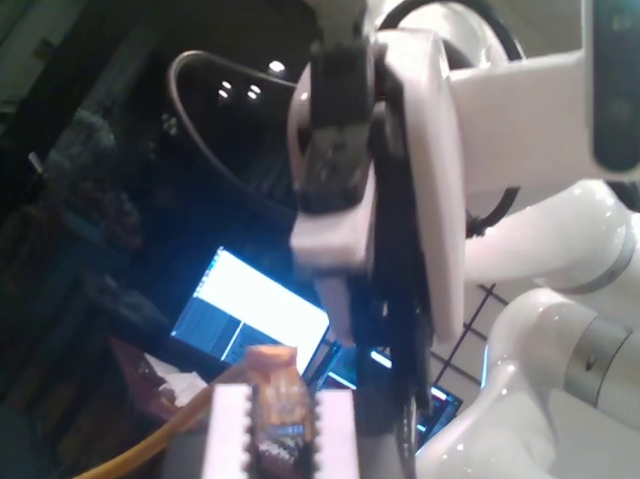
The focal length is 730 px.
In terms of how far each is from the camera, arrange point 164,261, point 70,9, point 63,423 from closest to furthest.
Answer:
point 63,423
point 70,9
point 164,261

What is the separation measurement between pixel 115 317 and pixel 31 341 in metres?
0.314

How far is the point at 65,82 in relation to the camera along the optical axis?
107.49 inches

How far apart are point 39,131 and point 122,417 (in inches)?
48.00

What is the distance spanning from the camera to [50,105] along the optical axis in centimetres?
274.8

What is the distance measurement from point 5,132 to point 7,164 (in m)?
0.118

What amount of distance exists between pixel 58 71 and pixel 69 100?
0.125 meters

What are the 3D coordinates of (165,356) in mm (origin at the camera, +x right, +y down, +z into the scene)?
(-486, 370, 2306)

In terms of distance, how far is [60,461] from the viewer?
1.989 m

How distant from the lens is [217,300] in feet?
7.558

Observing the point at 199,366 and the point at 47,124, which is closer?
the point at 199,366

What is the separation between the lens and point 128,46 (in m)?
2.802

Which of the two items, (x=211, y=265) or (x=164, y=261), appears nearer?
(x=211, y=265)

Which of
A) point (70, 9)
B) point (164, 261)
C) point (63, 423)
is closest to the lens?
point (63, 423)

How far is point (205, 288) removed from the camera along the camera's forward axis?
228.7cm

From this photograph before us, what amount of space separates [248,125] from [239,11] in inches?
23.31

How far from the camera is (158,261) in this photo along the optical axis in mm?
2974

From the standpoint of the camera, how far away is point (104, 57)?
275.4cm

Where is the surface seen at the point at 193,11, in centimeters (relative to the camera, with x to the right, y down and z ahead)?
(-48.0, -86.6, 278.7)

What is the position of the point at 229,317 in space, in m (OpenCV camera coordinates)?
(-0.286, 0.246, 2.320)

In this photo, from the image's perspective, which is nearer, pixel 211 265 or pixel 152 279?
pixel 211 265

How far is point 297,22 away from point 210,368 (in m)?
1.356

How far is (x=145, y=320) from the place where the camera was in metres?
2.847
